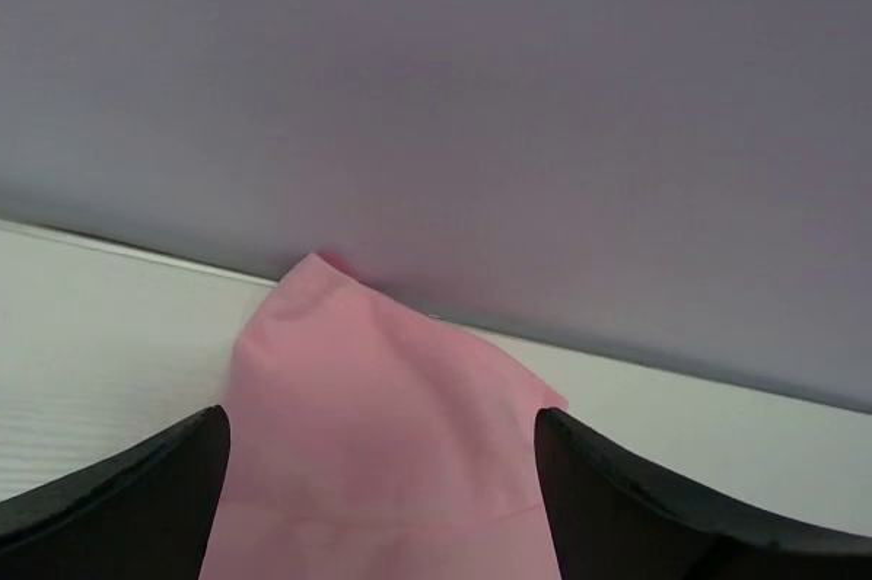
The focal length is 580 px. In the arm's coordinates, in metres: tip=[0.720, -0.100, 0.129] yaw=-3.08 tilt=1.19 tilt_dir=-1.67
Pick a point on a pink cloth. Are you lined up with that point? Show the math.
Pink cloth: at (381, 558)
Spot straight below the gripper: (306, 451)
Offset right in the picture ≈ 0.034 m
Offset up in the picture ≈ -0.041 m
Picture right, in the arm's axes = (cos(yaw), sin(yaw)) = (cos(-3.08), sin(-3.08)) = (-0.998, -0.062)
Picture up, in the arm's axes = (-sin(yaw), cos(yaw)) = (0.062, -0.998)
Move = offset right × picture right + offset up × picture up = 0.034 × (-0.998, -0.062) + (-0.041) × (0.062, -0.998) = (-0.036, 0.039) m
Goal = tip + move = (0.720, -0.100) + (-0.036, 0.039) = (0.684, -0.061) m
Distance to move = √((-0.036)² + 0.039²) = 0.053 m
Lined up (within 0.02 m)? 0.053 ≥ 0.02, so no
